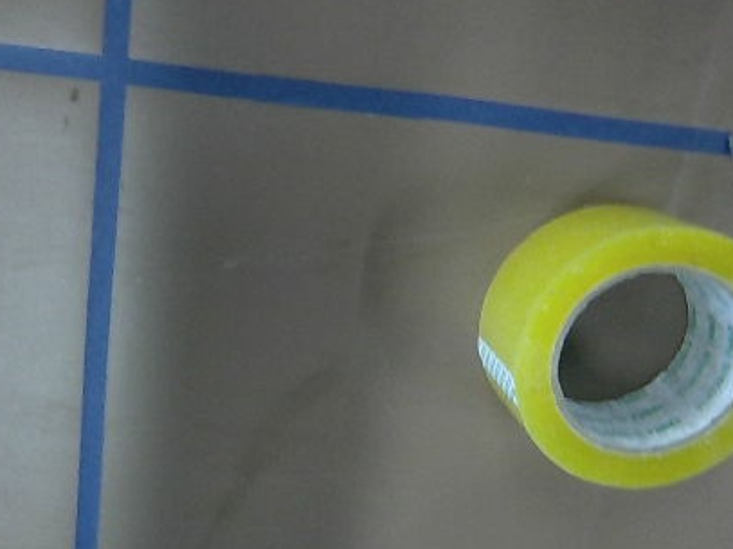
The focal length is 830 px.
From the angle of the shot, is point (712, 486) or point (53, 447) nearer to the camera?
point (53, 447)

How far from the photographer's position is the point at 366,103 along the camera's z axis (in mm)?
339

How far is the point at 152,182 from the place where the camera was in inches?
13.17

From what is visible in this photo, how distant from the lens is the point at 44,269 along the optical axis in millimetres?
337

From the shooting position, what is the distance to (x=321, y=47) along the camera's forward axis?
13.03 inches

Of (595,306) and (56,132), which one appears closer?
(56,132)

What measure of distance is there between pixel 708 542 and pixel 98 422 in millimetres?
301

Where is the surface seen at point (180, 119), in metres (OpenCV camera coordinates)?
(-0.074, -0.061, 0.330)

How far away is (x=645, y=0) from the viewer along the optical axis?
344 mm

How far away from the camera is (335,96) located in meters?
0.336

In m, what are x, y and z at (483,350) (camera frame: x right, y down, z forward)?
(0.051, 0.033, 0.365)

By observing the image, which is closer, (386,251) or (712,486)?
(386,251)

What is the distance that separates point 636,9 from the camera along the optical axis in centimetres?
34.5

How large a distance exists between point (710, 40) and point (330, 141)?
0.520ft

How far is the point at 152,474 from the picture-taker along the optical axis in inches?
14.44

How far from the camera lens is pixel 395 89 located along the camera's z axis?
339 millimetres

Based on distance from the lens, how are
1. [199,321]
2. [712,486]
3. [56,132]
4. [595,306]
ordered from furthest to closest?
[712,486]
[595,306]
[199,321]
[56,132]

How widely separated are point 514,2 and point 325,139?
0.296ft

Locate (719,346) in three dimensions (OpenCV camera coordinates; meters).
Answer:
(0.148, 0.031, 0.362)

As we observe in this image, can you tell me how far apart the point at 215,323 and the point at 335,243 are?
0.203ft

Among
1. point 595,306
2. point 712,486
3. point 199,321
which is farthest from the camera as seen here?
point 712,486

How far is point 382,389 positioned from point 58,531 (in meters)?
0.163

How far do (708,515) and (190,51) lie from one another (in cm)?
32.5
